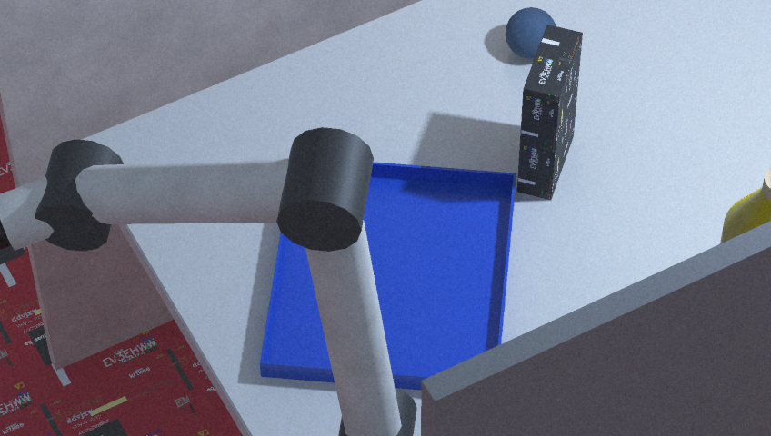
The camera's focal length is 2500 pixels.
**Question:** How far does the ball near (526, 31) lie from the point of view of this shot, in cm? Roughly is fine. Say it as you would aloud.
**Answer:** two hundred seventy-two centimetres

**Question:** How much distance separates the camera from the point at (275, 266), in cm? Roughly is fine. Say it as you would aloud.
**Answer:** two hundred fifty-six centimetres

**Question:** Which of the two, the point at (684, 430) or the tray near (417, 274), is further from the camera?
**Answer:** the tray near (417, 274)

**Question:** Say how far the point at (275, 266) is from the ball near (526, 31). In cm, please. Roughly is fine. Say it as you would aloud.
**Answer:** forty centimetres

**Question:** what is distance of the box near (548, 111) to the camera
In cm, please. Roughly is fine. Say it as you would aloud.
**Answer:** two hundred fifty-three centimetres

**Question:** i need the depth for the point at (499, 283)
In cm, please. Roughly is fine. Say it as you would aloud.
**Answer:** two hundred fifty-seven centimetres

**Question:** Depth estimate for the point at (280, 358), please. In cm, please. Roughly is fine. Say it as you would aloud.
**Answer:** two hundred fifty-two centimetres

